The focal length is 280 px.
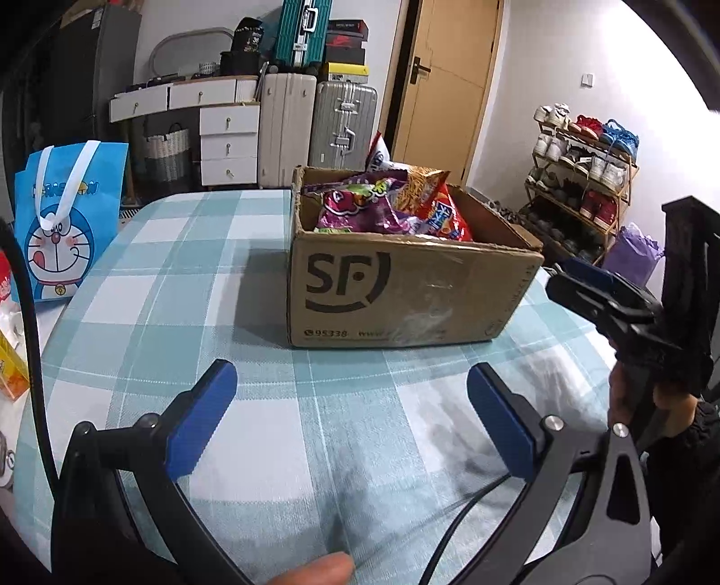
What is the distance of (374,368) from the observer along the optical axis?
0.233m

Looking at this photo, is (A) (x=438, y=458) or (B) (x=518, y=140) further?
(B) (x=518, y=140)

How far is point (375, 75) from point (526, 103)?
1277mm

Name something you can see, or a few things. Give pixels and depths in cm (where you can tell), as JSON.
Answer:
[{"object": "black cable", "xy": [27, 342]}, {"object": "open cardboard SF box", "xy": [405, 288], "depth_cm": 20.6}, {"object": "checked tablecloth", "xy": [180, 279], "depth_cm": 27.8}, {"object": "blue Doraemon bag", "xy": [68, 221]}, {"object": "shoe rack", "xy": [585, 180]}]

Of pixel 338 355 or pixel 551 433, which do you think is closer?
pixel 551 433

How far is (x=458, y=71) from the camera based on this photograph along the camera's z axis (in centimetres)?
164.9

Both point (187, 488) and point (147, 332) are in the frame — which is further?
point (147, 332)

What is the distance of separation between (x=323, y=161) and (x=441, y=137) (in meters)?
1.125

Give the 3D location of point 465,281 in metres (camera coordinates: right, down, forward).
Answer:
(0.093, -0.006, 0.211)

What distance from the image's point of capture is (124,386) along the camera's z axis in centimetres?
16.4

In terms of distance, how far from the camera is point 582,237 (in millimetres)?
1370

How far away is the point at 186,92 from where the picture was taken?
1082 mm

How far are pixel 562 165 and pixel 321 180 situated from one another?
183.0 centimetres

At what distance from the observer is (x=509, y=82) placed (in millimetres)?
1662

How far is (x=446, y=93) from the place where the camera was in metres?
1.763

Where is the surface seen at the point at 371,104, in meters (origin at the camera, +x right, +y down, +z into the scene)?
(0.127, -1.125, 1.436)

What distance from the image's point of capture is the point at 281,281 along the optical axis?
305mm

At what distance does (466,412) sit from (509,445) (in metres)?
0.159
